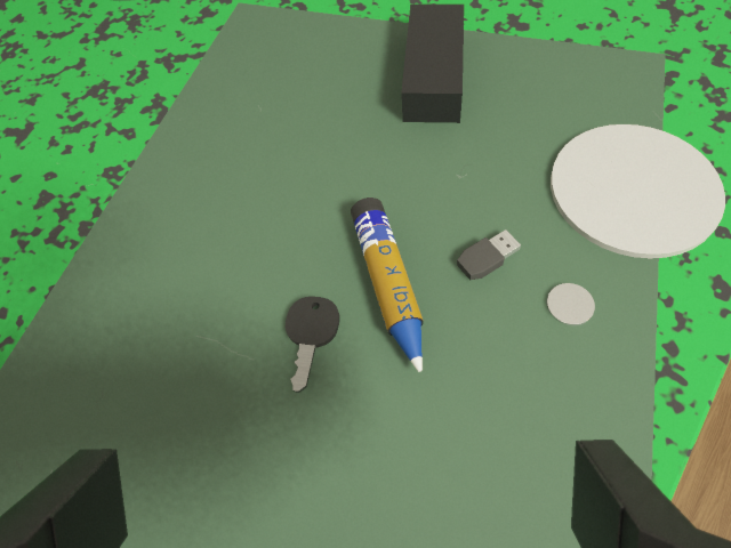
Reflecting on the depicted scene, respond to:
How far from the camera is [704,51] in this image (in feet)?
1.123

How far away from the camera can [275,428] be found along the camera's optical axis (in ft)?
0.805

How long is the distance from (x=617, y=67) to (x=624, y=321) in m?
0.181

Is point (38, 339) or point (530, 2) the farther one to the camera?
point (530, 2)

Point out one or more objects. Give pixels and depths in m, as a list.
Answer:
- block (433, 64): 0.324 m
- key (310, 332): 0.264 m
- plug (487, 255): 0.272 m
- marker (388, 277): 0.259 m
- coin (570, 304): 0.260 m
- coaster (637, 191): 0.287 m

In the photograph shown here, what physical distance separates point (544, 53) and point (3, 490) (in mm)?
380

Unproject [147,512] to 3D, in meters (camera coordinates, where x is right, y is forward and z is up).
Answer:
(-0.091, 0.233, -0.100)

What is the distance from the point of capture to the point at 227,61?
0.377m

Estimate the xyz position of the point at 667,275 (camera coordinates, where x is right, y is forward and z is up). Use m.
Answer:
(0.151, 0.265, -0.001)

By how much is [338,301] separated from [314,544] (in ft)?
0.359

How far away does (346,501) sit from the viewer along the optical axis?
227 mm

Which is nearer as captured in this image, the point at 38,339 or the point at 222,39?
the point at 38,339

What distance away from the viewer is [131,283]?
0.957ft

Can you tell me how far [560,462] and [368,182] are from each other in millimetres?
177

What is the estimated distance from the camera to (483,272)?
268mm

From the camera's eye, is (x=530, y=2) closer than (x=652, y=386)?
No

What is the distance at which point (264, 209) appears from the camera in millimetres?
309

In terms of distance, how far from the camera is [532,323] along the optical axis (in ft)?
0.848
